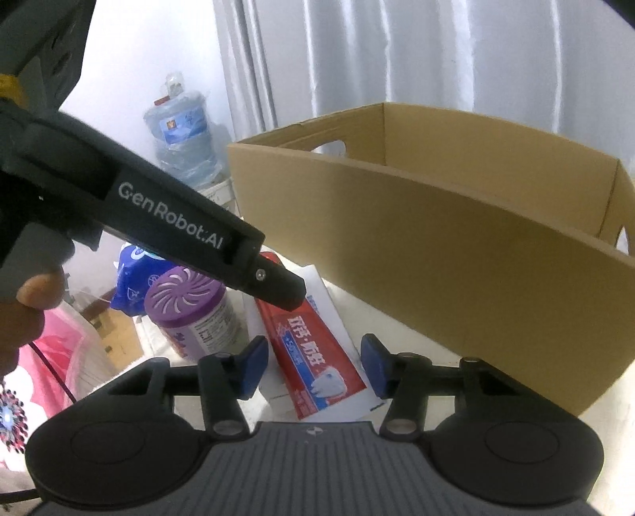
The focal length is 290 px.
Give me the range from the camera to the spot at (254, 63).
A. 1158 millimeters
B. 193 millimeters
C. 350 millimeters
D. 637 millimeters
D.
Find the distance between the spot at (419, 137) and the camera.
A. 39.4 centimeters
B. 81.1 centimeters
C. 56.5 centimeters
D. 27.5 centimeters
A.
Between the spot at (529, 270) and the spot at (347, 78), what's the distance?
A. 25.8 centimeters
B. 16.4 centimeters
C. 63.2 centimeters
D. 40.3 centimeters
C.
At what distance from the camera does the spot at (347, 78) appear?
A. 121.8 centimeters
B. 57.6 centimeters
B.
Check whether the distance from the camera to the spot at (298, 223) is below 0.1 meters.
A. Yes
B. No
B.
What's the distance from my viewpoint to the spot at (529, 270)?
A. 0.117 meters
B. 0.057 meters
A.
